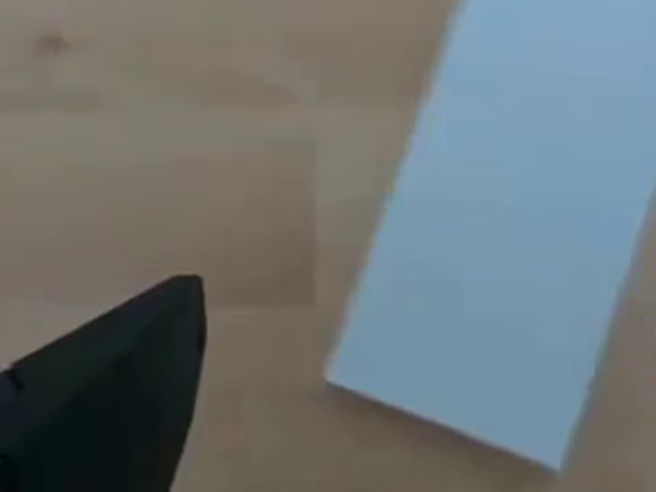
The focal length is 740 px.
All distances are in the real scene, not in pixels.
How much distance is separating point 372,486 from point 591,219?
75mm

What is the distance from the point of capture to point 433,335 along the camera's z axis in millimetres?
162

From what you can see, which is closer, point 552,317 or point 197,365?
point 197,365

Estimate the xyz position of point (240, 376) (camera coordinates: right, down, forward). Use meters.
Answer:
(-0.019, 0.029, 0.167)

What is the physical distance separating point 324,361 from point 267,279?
22mm

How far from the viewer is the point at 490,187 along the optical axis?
16.1cm

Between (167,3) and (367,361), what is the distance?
93mm

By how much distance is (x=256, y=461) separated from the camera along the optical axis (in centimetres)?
16.6

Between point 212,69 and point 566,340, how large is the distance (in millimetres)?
99

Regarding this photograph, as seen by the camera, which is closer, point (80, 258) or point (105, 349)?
point (105, 349)

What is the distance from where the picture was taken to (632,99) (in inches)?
6.23

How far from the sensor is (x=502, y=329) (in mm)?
161

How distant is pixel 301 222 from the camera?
0.543ft

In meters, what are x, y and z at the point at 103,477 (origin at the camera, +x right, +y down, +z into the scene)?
(-0.022, 0.023, 0.077)

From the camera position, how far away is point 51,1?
17.1 cm

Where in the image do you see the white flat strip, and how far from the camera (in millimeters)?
(581,112), 159 millimeters

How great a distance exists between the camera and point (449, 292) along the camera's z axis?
0.162m
